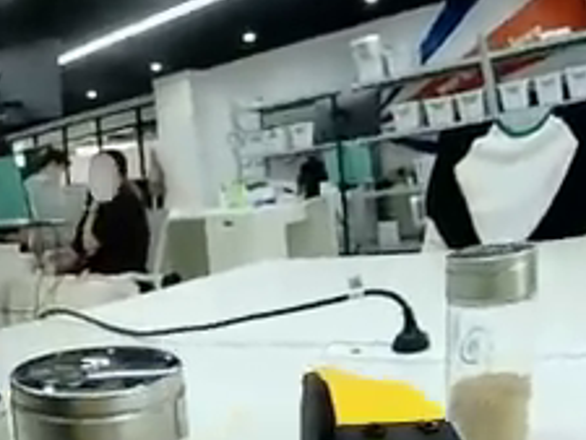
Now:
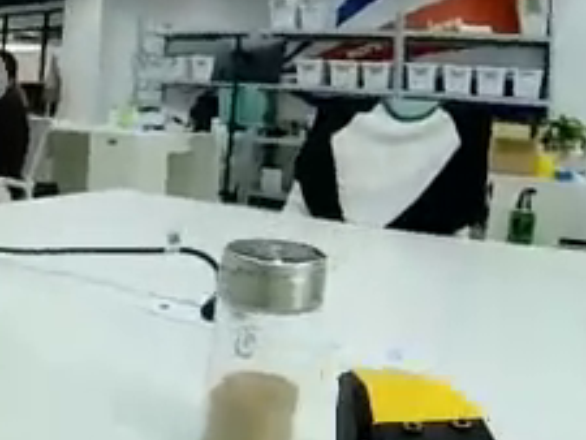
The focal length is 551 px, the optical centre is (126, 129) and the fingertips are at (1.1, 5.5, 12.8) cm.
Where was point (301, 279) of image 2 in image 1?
[521, 265]
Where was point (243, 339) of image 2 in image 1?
[467, 346]
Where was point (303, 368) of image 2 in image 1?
[532, 353]
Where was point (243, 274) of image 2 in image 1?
[466, 274]
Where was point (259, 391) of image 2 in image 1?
[496, 389]
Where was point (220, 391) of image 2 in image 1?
[457, 399]
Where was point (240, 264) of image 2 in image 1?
[462, 266]
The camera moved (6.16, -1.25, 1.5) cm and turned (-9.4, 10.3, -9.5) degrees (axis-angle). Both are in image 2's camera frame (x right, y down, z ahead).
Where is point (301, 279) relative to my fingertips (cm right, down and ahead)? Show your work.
Same point in image 1: (521, 265)
Lens distortion: too large to triangulate
Depth: about 24.8 cm
Right of the camera: about 8.4 cm
Down from the camera: about 7.2 cm
From the fingertips = (right, down, depth) - fingertips = (8.4, 7.2, 24.8) - (1.1, 5.5, 12.8) = (7.3, 1.7, 12.0) cm
Between the fingers? no
